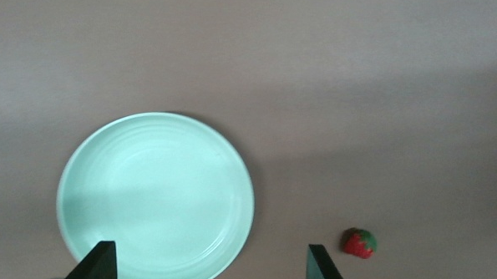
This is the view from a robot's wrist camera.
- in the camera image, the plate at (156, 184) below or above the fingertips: above
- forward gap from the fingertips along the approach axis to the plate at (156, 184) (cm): 19
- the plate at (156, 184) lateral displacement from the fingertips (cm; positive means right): -7
